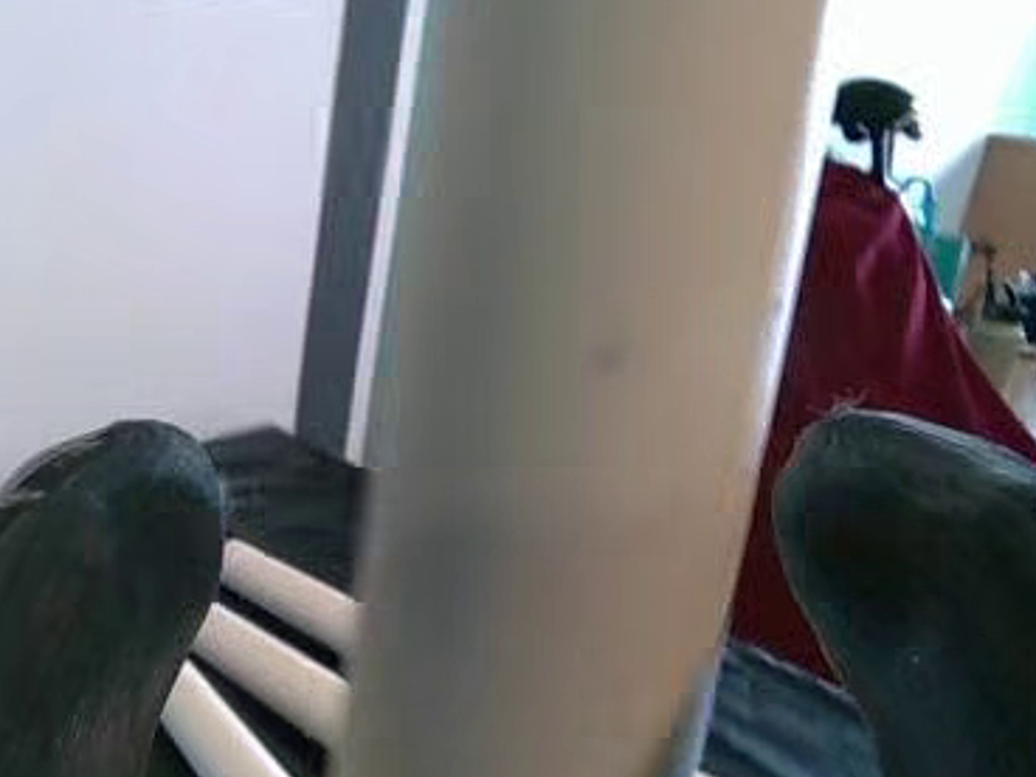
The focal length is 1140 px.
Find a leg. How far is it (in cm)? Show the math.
Position in the image: (598, 423)
Endpoints: (389, 393), (762, 447)
Size in the image = sqrt((762 - 389)**2 + (447 - 393)**2) = 377 px
Real size ~ 3.1 cm
Depth = focal length * real size / size in the image = 1140 * 3.1 / 377 = 9.4 cm
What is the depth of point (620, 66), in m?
0.082
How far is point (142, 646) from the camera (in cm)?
8.2
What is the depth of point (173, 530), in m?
0.090
